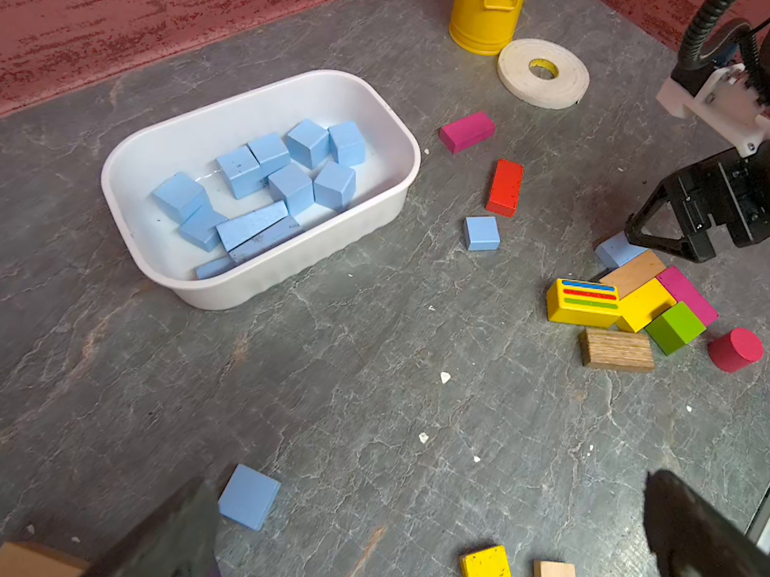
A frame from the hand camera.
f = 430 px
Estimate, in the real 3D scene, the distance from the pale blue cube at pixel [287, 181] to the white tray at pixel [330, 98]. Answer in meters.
It's about 0.105 m.
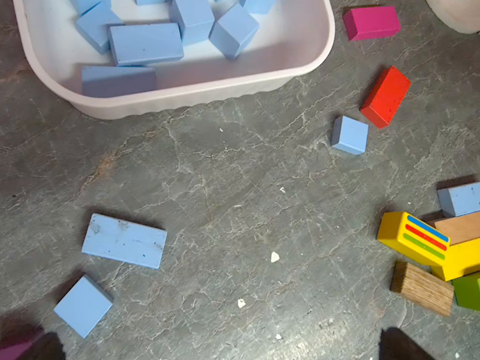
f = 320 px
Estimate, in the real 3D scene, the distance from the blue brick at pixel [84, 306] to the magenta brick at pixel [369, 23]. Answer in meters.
It's about 0.379 m.
